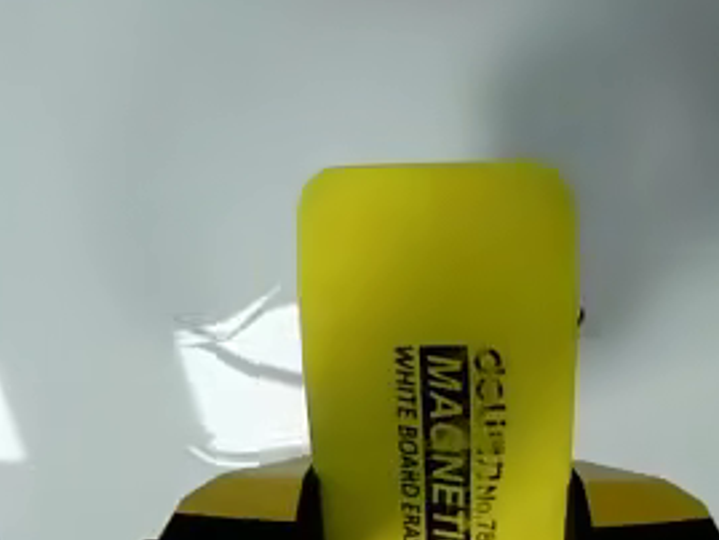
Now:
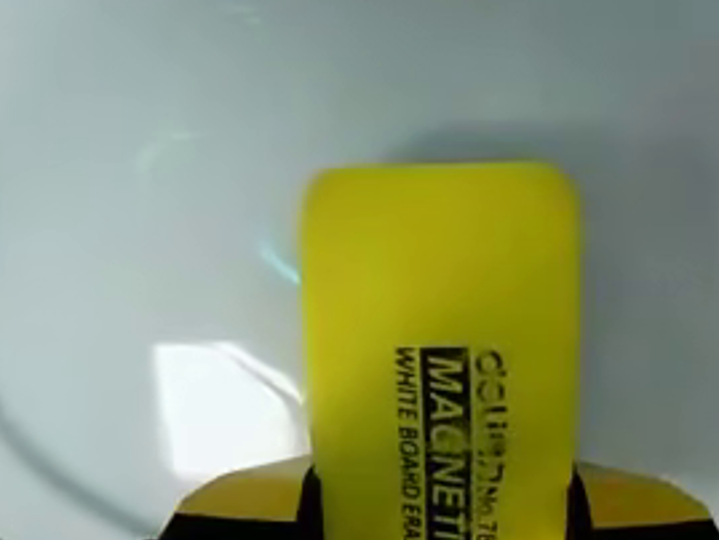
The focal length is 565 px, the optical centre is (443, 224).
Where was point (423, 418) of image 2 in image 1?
moved
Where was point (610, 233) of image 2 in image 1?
[588, 142]
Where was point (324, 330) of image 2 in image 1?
moved
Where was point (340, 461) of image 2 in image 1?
moved
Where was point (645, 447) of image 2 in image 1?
[632, 269]
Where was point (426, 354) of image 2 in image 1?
moved
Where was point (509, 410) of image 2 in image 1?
moved
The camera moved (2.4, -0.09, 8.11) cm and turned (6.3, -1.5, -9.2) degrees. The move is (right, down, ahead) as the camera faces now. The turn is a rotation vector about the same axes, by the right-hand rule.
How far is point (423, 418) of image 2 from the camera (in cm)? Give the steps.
In image 1: it moved, so can't triangulate
Depth by eye ~ 8.7 cm
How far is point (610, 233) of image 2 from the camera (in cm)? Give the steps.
In image 1: (588, 142)
Lens distortion: small
Without the rotation = (588, 142) rotated by (-6.3, 1.5, 9.2) degrees = (609, 229)
Shift in y = 229 - 233 = -4 px, too small to triangulate
Depth by eye ~ 12.1 cm
